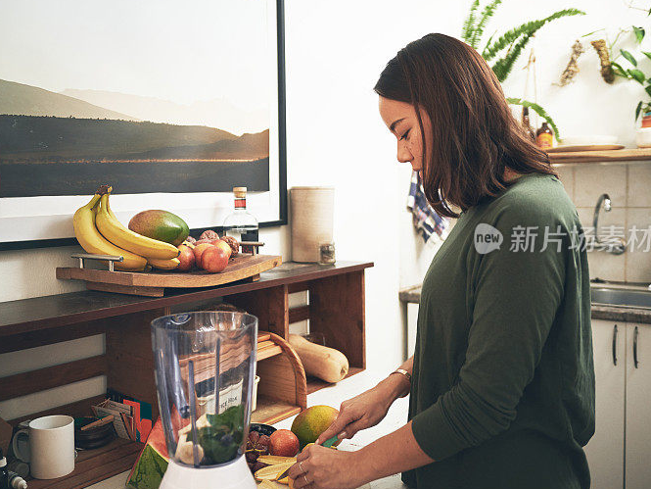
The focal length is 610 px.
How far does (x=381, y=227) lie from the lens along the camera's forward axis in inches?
108

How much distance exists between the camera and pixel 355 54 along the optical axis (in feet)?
8.25

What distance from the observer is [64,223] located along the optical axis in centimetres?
142

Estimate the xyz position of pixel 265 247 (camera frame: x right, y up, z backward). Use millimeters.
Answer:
(-201, -10, -2038)

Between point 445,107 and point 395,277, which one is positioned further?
point 395,277

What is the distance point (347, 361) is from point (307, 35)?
3.88 ft

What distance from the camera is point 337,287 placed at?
2.16 m

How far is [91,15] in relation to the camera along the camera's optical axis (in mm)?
1465

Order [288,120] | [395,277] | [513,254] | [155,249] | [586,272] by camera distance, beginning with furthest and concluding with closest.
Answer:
[395,277], [288,120], [155,249], [586,272], [513,254]

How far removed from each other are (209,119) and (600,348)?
188 cm

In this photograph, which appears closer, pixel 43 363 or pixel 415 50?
pixel 415 50

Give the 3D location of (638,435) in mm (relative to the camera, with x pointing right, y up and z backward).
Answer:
(1268, -774, -2533)

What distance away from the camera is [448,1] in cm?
336

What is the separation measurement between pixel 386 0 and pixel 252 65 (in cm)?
104

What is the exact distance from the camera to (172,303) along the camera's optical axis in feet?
4.49

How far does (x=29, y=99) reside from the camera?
1.34 m

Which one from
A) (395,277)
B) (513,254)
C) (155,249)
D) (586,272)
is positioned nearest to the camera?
(513,254)

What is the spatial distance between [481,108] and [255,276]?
2.53 ft

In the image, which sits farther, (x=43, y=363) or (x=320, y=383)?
(x=320, y=383)

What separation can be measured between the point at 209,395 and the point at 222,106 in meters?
1.10

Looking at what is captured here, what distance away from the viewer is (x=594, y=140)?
9.70 feet

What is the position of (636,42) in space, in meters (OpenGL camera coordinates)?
(1.53, 0.99, -3.06)

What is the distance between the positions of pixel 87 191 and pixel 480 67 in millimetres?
947
